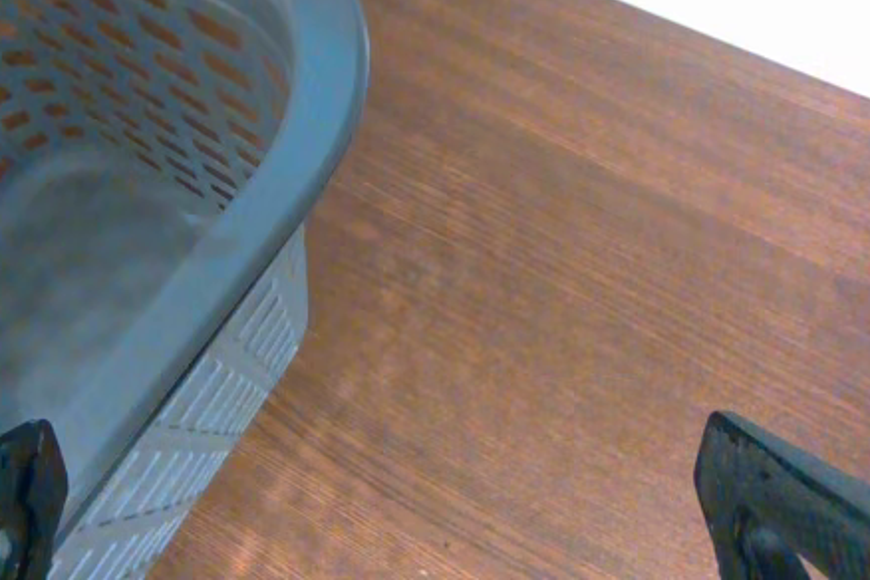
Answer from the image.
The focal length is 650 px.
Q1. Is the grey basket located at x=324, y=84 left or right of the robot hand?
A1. Should be left.

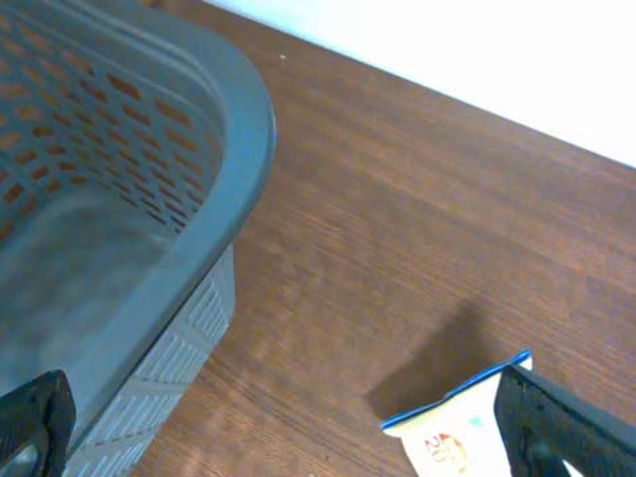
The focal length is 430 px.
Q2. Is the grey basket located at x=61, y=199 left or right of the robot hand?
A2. Should be left.

